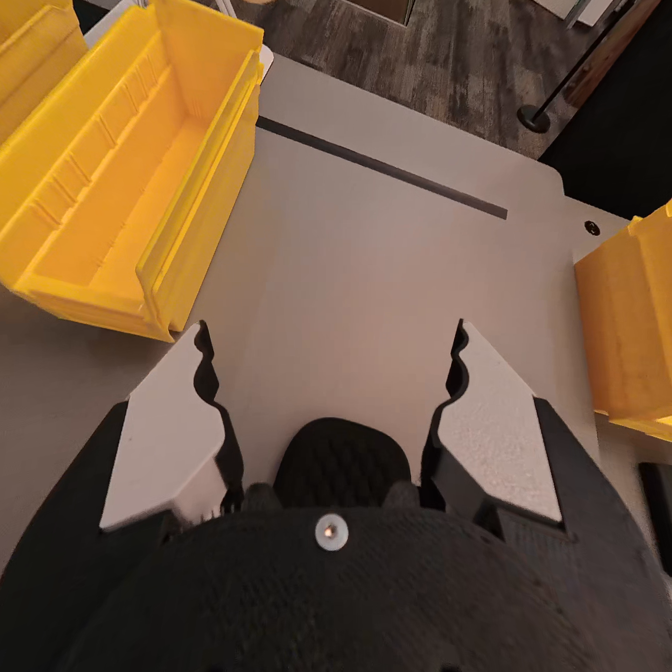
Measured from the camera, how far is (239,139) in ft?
0.936

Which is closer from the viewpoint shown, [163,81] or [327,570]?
[327,570]

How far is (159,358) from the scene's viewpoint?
0.899ft

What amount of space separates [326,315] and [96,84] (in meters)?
0.271

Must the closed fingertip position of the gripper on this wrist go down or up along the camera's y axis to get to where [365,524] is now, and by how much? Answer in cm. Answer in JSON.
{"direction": "down", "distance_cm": 4.7}

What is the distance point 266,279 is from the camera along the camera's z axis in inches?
12.90

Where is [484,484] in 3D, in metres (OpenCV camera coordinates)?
(0.032, 0.032, 0.061)

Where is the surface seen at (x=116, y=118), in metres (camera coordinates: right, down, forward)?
(-0.192, -0.191, 0.247)

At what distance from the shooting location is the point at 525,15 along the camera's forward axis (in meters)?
2.519

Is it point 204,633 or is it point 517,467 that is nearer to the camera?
point 204,633

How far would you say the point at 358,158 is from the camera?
427 mm

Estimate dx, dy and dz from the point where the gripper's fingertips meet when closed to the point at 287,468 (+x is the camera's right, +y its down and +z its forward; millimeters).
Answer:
(-42, 132, 100)

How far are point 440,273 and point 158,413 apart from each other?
15.00 inches

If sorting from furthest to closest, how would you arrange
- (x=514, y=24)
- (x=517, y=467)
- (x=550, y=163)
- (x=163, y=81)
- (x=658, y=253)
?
(x=514, y=24) > (x=550, y=163) > (x=658, y=253) > (x=163, y=81) > (x=517, y=467)

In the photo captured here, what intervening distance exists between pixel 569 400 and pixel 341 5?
2.810m

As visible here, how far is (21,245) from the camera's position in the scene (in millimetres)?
193

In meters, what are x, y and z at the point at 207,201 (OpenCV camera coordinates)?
(-0.110, -0.115, 0.241)

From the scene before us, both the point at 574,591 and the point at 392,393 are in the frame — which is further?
the point at 392,393

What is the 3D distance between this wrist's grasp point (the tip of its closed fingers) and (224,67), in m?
0.327

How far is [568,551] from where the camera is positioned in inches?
2.00

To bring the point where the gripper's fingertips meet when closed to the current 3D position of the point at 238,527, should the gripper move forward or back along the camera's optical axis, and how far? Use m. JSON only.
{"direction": "back", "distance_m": 0.102}

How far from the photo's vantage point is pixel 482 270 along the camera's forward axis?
408mm

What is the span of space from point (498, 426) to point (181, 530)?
0.079 m

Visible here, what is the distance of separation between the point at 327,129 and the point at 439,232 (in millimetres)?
234

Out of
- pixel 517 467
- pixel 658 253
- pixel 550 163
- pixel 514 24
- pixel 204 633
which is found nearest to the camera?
pixel 204 633

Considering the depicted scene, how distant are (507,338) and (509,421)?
1.160 feet

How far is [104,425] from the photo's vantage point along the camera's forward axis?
75 millimetres
